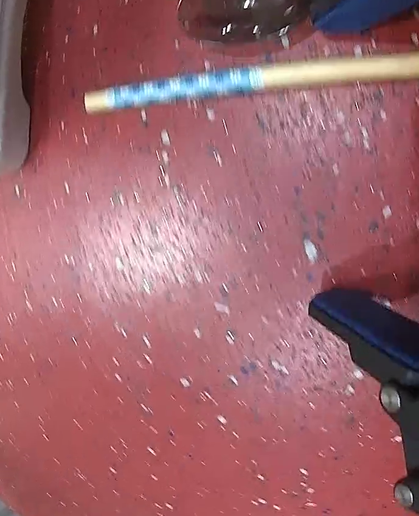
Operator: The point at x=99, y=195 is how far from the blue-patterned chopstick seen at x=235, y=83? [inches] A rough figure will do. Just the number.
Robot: 3
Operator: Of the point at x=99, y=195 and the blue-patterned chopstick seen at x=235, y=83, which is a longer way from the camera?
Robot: point at x=99, y=195
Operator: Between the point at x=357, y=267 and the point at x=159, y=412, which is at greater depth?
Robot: point at x=159, y=412
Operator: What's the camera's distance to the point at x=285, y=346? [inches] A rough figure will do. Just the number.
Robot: 5
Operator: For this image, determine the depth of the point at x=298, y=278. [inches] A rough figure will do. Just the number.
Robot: 5
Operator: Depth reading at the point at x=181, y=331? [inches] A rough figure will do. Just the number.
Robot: 6
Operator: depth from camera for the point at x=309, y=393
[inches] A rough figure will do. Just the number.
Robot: 5
